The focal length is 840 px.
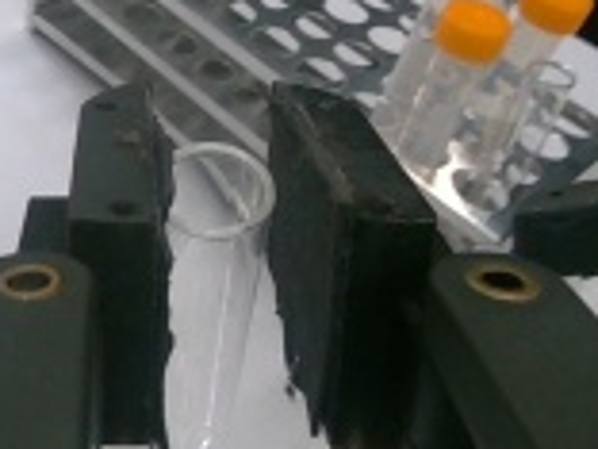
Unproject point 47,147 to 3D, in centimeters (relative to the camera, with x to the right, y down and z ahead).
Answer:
(-10.8, -3.3, 34.7)

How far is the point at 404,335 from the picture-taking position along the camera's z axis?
8.4 centimetres

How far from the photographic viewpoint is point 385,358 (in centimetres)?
8.7

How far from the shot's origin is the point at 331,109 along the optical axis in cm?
10.4

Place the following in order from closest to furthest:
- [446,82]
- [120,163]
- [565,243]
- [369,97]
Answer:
[120,163]
[565,243]
[446,82]
[369,97]

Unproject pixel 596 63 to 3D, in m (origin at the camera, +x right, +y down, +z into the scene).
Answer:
(0.175, -0.099, 0.542)

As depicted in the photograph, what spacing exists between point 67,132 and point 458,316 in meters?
0.310

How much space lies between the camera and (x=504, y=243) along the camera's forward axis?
0.281m

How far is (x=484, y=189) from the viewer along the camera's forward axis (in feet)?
0.959

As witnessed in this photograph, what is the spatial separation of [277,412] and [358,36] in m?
0.149

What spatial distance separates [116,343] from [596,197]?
0.154 metres

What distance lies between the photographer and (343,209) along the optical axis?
83 millimetres

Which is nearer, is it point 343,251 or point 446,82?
point 343,251

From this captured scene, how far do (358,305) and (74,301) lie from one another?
0.029 meters

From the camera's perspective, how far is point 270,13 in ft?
1.096

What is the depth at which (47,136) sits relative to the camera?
352 mm

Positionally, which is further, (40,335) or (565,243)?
(565,243)
